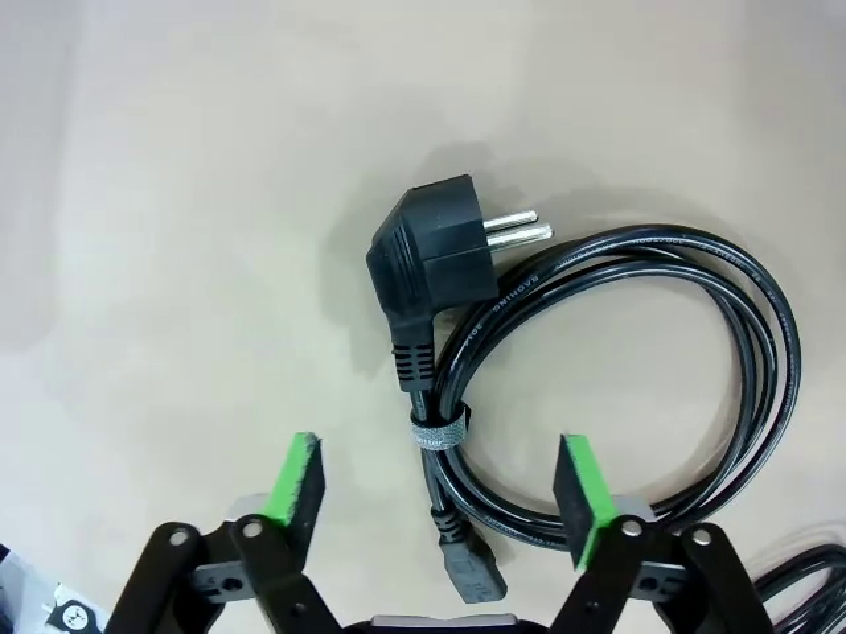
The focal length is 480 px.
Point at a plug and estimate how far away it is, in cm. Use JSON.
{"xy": [430, 263], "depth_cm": 12.5}
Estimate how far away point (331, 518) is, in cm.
21.8
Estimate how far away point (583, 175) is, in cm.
14.0
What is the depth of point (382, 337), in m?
0.172
